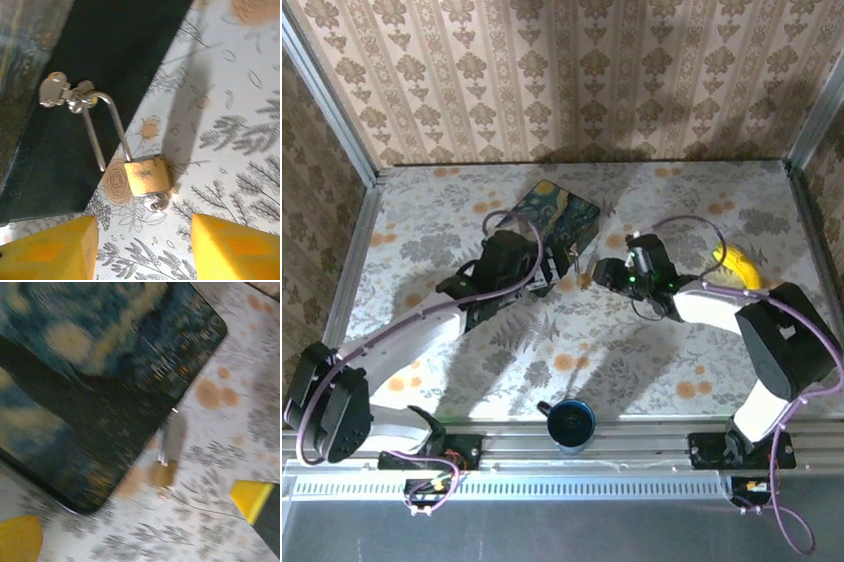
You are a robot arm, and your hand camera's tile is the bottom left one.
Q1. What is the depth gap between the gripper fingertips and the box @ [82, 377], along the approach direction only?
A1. 4.0 in.

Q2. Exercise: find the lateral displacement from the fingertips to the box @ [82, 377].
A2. 2.2 in to the left.

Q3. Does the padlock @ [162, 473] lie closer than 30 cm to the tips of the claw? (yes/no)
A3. Yes.

